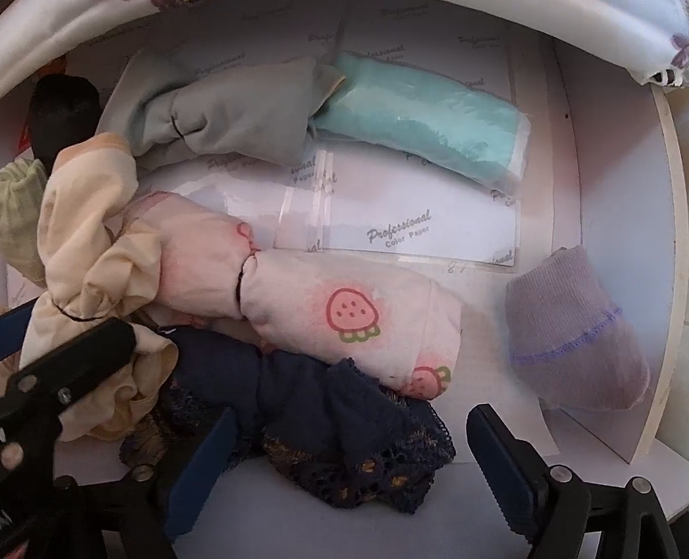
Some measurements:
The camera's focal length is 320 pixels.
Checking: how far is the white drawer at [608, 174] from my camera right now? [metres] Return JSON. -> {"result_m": 0.272}
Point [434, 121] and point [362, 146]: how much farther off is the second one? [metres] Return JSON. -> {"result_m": 0.069}
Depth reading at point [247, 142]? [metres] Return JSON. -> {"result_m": 0.291}
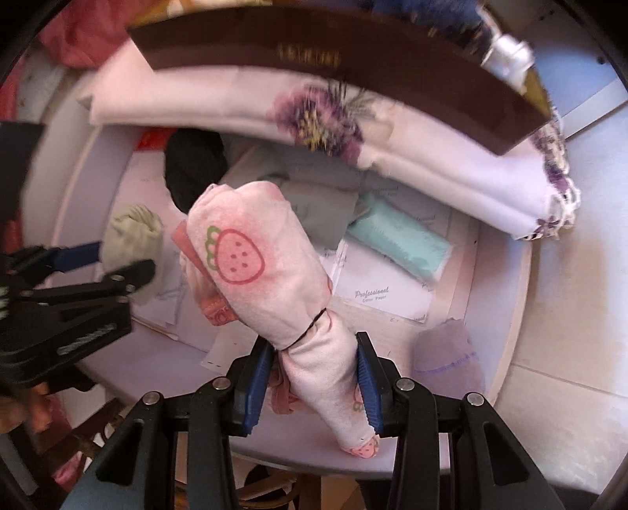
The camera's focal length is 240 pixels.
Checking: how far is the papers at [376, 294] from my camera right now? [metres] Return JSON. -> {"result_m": 0.236}
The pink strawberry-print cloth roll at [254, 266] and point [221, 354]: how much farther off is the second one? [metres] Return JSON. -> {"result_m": 0.146}
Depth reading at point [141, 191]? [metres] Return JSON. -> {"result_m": 0.236}
